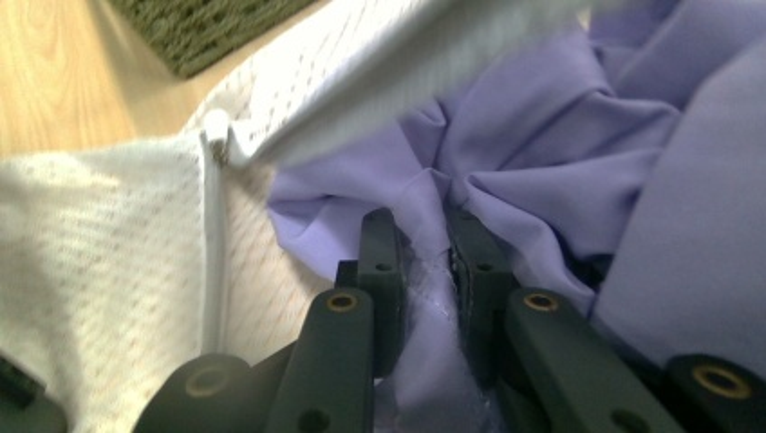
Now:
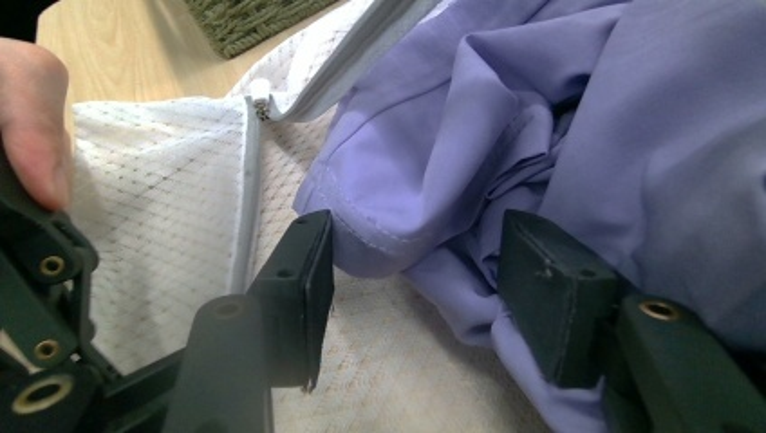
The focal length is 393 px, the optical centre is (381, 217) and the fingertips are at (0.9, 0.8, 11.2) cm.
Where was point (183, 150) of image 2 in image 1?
[132, 209]
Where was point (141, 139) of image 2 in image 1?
[81, 197]
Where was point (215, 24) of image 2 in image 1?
[166, 40]
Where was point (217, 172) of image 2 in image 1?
[174, 238]
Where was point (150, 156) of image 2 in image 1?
[94, 219]
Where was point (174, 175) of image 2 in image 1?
[124, 245]
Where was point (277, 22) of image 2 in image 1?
[240, 34]
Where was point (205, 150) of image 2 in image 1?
[157, 208]
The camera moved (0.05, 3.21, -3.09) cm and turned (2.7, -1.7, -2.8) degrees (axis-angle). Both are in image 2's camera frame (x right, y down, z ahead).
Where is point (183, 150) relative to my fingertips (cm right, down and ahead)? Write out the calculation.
Match in image 1: (132, 209)
Lens distortion: small
Without the rotation = (132, 209) rotated by (-2.7, 1.7, 2.8) degrees = (148, 216)
Parallax in y = 216 − 150 = 66 px
Pixels from centre = 216 − 217 = -1 px
Depth = (focal length × move down − pixels from centre × move ahead) / parallax = (393 × 3.21 − (-1) × (-3.09)) / 66 = (1261.53 − 3.09) / 66 = 1258.44 / 66 = 19.1 cm
Right of the camera = (x − centre x) × depth / focal length = (183 − 381) × 19.1 / 393 = -9.6 cm
Down from the camera = (y − centre y) × depth / focal length = (150 − 217) × 19.1 / 393 = -3.3 cm
From the fingertips = (right, down, depth) − fingertips = (-9.6, -3.3, 19.1) − (0.9, 0.8, 11.2) = (-10.5, -4.1, 7.9) cm
Is that point where the fingertips would close? no
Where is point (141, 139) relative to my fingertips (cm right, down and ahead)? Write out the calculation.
Match in image 1: (81, 197)
Lens distortion: small
Without the rotation = (81, 197) rotated by (-2.7, 1.7, 2.8) degrees = (100, 202)
Parallax in y = 202 − 139 = 63 px
Pixels from centre = 202 − 217 = -15 px
Depth = (focal length × move down − pixels from centre × move ahead) / parallax = (393 × 3.21 − (-15) × (-3.09)) / 63 = (1261.53 − 46.35) / 63 = 1215.18 / 63 = 19.3 cm
Right of the camera = (x − centre x) × depth / focal length = (141 − 381) × 19.3 / 393 = -11.8 cm
Down from the camera = (y − centre y) × depth / focal length = (139 − 217) × 19.3 / 393 = -3.8 cm
From the fingertips = (right, down, depth) − fingertips = (-11.8, -3.8, 19.3) − (0.9, 0.8, 11.2) = (-12.7, -4.6, 8.1) cm
Is that point where the fingertips would close? no
